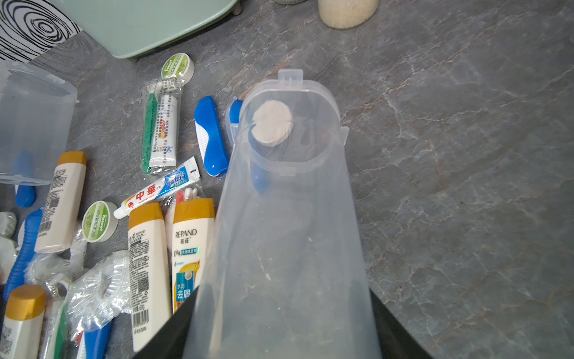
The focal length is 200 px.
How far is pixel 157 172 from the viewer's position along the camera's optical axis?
240 millimetres

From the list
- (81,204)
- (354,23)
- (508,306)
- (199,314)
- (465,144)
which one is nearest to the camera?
(199,314)

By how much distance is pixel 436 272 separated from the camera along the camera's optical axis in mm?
144

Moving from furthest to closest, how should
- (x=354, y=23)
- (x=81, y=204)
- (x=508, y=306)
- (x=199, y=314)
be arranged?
(x=81, y=204)
(x=354, y=23)
(x=508, y=306)
(x=199, y=314)

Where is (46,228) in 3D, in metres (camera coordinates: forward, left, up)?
(0.232, 0.271, -0.053)

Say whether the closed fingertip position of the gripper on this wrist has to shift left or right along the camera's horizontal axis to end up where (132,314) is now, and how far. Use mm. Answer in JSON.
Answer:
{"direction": "left", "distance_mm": 134}

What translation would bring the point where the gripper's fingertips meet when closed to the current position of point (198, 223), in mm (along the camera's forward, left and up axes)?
(89, 76, 12)

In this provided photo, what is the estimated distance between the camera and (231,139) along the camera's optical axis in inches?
8.82

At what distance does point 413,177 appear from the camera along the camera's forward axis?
0.164 metres

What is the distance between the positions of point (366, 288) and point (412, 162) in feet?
0.400

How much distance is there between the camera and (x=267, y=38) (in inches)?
9.81

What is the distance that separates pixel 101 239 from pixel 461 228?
0.355 metres

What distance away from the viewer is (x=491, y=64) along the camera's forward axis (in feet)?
0.552

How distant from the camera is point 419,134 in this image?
0.560ft

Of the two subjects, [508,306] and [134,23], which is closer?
[508,306]

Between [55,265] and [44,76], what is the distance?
9.22 inches

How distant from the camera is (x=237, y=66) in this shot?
9.93 inches

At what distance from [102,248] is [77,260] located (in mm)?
29

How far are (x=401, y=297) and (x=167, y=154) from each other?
254mm

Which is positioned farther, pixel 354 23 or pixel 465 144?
pixel 354 23

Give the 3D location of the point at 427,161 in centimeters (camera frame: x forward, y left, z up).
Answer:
(16.4, -12.0, 1.3)

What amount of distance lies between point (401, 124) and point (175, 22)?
0.955 ft

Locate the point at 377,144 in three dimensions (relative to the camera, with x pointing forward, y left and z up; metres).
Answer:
(0.179, -0.086, 0.028)

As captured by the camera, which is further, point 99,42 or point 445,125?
point 99,42

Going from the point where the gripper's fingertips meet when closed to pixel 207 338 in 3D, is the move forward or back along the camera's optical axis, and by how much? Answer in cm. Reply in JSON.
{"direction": "back", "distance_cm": 3.0}

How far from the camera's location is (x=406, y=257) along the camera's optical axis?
151 mm

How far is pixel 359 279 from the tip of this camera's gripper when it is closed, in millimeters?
43
